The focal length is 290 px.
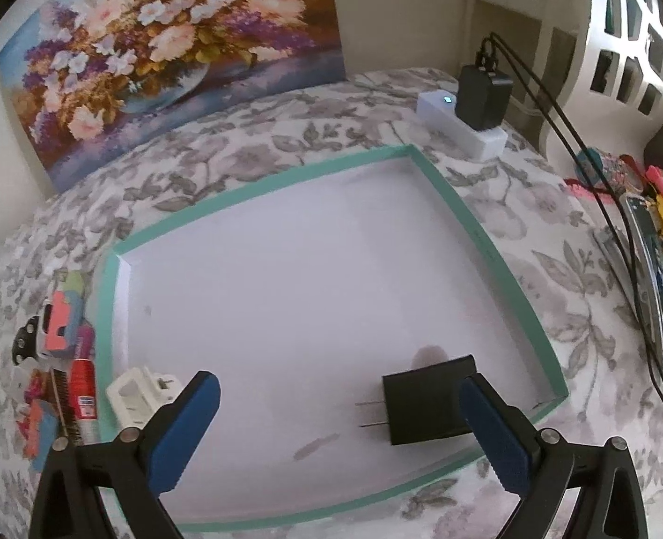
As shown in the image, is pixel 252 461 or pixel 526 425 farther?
pixel 252 461

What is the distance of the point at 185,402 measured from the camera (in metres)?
0.08

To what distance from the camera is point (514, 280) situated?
0.15 meters

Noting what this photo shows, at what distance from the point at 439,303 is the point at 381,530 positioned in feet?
0.49

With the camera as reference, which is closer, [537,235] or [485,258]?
[485,258]

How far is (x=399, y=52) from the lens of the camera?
1.353ft

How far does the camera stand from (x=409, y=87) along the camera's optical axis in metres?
0.36

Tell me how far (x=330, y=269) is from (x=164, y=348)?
0.452 feet

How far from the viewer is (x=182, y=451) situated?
2.65 inches

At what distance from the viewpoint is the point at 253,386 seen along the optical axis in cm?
16.4

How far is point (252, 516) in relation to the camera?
0.12 m

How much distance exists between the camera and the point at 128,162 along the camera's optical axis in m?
0.35

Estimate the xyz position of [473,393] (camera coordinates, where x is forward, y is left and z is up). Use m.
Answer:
(0.087, -0.051, -0.043)

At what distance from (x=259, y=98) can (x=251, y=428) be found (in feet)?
1.41

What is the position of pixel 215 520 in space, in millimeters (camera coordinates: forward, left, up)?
(118, 75, -156)

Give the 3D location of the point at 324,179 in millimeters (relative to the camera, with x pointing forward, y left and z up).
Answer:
(235, 6, 76)

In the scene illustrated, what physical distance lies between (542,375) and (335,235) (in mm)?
178

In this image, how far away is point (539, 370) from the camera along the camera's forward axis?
13.8 cm

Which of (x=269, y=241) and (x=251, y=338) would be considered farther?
(x=269, y=241)

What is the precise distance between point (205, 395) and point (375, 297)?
12.7 cm

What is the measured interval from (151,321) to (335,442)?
166 mm

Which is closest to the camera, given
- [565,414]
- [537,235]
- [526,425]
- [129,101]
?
[526,425]

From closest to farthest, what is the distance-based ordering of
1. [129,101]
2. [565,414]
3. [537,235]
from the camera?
[565,414] → [537,235] → [129,101]
